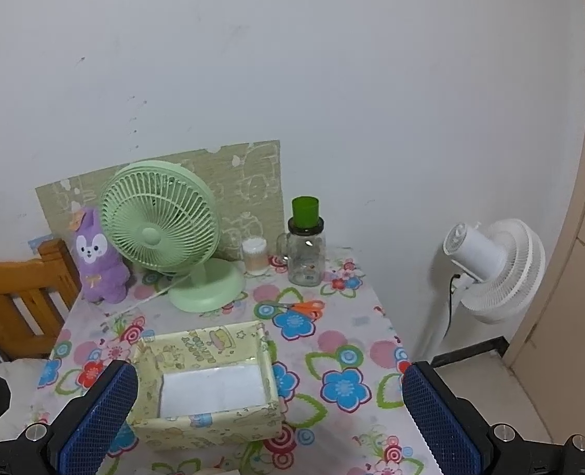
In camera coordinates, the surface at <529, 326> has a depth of 1.076 metres.
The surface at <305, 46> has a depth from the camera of 0.572 metres.
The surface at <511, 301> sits 0.624 metres from the camera.
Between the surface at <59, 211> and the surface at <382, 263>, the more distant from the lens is the surface at <382, 263>.
